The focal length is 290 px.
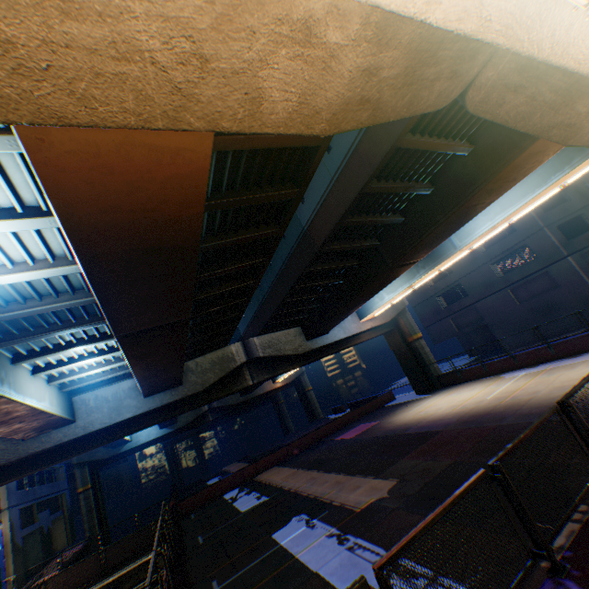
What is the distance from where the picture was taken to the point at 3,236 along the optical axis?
19.6 ft

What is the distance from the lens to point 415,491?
9469mm

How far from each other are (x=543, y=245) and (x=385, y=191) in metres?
24.3

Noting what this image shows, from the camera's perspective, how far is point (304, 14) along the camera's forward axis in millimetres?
2414

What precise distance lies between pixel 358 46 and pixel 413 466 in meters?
13.3

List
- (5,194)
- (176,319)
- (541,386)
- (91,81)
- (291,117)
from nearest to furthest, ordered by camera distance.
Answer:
(91,81)
(291,117)
(5,194)
(176,319)
(541,386)

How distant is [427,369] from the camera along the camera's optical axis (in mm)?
25938

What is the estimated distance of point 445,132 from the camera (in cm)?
881

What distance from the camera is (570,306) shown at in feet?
82.3

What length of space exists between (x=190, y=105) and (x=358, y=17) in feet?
5.50

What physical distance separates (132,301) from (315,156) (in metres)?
5.69

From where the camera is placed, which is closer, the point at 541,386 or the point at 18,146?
the point at 18,146

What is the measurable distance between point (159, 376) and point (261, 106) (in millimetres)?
14359

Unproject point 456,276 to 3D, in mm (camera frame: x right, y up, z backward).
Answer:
(18201, 2022, -33188)

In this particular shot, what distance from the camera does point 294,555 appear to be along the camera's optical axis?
893 cm

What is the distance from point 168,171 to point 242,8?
2493 millimetres

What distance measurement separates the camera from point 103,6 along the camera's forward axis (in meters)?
1.92

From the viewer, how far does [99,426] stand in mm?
15703

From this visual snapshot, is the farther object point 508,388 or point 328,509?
point 508,388

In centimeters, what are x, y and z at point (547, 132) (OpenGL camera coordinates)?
(561, 359, -654)

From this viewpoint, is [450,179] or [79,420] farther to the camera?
[79,420]

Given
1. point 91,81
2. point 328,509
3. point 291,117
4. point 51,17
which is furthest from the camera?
point 328,509

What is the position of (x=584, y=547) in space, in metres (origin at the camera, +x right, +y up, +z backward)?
(3.79, -3.30, -3.84)
